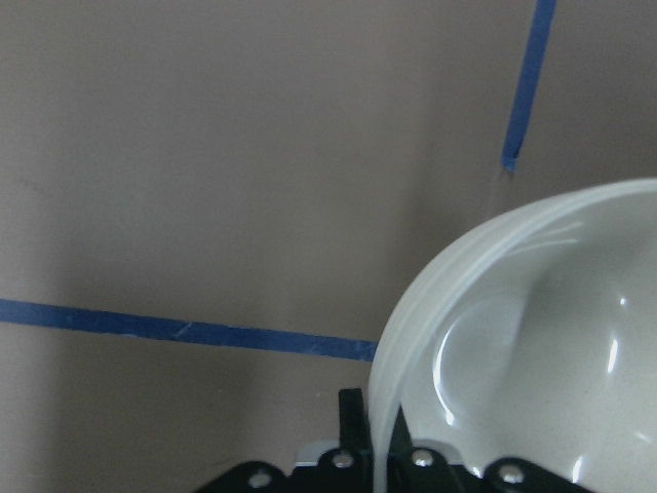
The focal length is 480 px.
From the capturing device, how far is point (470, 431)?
194mm

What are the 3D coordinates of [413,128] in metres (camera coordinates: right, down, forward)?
(0.034, -0.051, 0.213)

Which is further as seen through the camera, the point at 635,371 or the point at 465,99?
the point at 465,99

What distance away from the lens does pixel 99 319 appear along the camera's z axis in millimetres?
208

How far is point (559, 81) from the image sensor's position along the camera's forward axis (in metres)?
0.22

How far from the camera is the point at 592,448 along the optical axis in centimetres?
19.0

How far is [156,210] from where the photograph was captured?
20.4cm

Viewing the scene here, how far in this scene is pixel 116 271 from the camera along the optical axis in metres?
0.21

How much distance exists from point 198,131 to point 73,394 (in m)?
0.13

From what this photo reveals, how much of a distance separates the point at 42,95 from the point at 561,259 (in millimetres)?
213

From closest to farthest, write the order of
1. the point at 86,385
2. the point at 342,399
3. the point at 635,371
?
1. the point at 342,399
2. the point at 635,371
3. the point at 86,385

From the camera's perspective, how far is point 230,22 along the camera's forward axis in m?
0.20

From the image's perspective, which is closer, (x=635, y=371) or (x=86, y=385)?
(x=635, y=371)

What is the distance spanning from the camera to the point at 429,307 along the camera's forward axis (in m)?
0.15

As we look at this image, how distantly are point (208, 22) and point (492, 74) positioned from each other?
123 millimetres

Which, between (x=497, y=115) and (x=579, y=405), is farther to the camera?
(x=497, y=115)

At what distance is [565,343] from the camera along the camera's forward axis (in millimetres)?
195

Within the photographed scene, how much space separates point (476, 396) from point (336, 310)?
0.233ft

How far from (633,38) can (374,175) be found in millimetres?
135

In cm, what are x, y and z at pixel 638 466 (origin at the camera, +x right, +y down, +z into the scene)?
(11.7, 8.6, 18.5)

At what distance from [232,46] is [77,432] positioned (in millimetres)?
183

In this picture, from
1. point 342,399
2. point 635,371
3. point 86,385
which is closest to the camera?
point 342,399

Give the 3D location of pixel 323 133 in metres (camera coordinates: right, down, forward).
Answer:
(-0.006, -0.049, 0.208)
